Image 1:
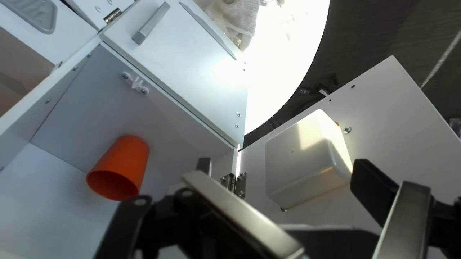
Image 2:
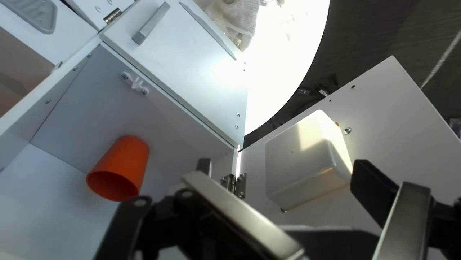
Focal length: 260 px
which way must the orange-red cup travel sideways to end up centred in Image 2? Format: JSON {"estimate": "right"}
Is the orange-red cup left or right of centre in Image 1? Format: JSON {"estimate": "left"}
